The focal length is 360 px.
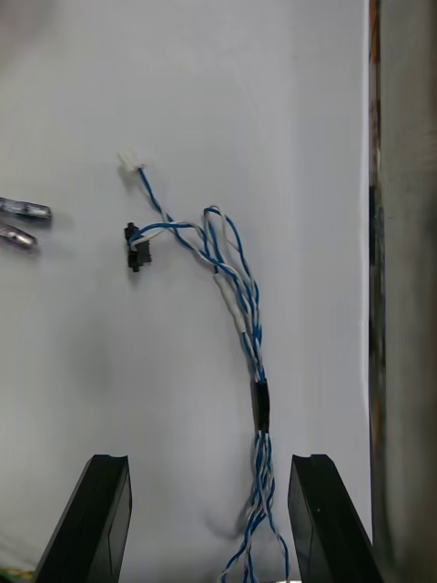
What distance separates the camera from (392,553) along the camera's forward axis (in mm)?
138

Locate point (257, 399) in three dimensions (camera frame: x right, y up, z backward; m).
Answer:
(0.017, -0.040, -0.134)

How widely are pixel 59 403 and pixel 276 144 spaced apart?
0.118m

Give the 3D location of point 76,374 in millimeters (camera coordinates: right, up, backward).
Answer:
(-47, -30, -126)

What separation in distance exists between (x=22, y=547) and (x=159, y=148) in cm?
15.4

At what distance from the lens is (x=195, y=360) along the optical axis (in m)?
0.130

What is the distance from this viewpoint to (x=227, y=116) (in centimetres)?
11.9

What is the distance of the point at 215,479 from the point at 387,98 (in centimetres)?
14.9

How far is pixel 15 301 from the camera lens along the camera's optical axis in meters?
0.121

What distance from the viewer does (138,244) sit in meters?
0.121

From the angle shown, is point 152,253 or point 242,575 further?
point 242,575

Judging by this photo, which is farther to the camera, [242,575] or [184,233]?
[242,575]

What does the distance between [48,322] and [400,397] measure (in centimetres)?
12.6

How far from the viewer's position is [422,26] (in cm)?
10.7

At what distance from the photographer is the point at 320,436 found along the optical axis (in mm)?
139

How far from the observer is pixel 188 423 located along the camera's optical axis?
5.24 inches

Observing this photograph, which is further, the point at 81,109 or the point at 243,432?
the point at 243,432

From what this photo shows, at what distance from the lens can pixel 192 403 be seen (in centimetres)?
13.2

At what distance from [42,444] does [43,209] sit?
0.083m

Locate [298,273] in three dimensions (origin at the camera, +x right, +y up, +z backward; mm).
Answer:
(31, 6, -129)
